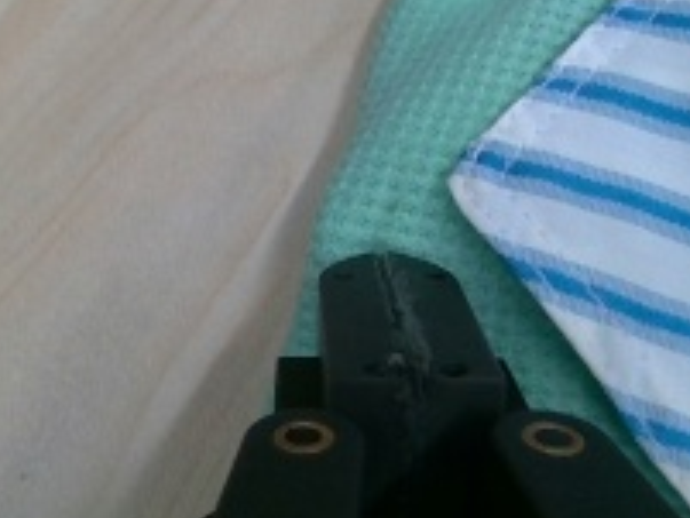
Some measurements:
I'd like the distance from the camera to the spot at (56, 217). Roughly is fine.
Estimated at 12 centimeters.
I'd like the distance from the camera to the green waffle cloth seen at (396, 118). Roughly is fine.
Estimated at 10 centimeters.
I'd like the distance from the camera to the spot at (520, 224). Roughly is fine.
Estimated at 10 centimeters.
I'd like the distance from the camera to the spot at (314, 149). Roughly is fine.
Estimated at 12 centimeters.
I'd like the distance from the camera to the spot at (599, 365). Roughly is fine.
Estimated at 10 centimeters.
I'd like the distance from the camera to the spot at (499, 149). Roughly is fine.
Estimated at 11 centimeters.
